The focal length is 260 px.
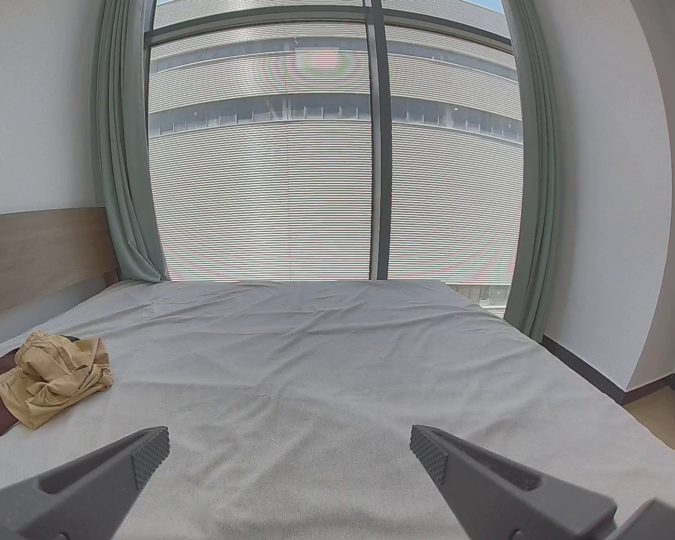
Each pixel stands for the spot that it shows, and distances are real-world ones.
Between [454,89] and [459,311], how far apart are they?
1.304m

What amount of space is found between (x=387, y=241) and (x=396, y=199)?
23.6cm

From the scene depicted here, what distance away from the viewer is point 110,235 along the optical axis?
1.217 meters

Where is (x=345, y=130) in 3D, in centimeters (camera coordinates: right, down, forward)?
(6.6, -81.0, 146.8)

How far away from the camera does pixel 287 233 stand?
1518mm

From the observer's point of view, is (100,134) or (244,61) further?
(244,61)

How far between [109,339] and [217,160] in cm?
112.7

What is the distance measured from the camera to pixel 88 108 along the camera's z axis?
102.0 cm

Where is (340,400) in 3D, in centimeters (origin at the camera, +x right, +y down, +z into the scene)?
(1.3, 26.1, 49.5)

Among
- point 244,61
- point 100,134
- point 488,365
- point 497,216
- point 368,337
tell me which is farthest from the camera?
point 497,216

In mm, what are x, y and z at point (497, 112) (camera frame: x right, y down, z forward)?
(1020, -977, 1432)

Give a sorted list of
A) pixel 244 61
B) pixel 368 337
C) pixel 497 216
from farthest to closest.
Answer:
pixel 497 216, pixel 244 61, pixel 368 337

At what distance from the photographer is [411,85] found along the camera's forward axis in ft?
4.465

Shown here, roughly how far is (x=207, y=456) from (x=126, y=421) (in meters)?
0.200

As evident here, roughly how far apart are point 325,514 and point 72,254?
1.531m

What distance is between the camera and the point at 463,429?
0.415m

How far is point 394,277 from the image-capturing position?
1.538 metres

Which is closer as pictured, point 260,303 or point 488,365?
point 488,365

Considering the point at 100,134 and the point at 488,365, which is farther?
the point at 100,134

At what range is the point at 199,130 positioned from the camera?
130.6 cm

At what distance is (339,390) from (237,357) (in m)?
0.287

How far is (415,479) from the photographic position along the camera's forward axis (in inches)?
12.35

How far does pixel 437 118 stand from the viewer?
1.408 metres
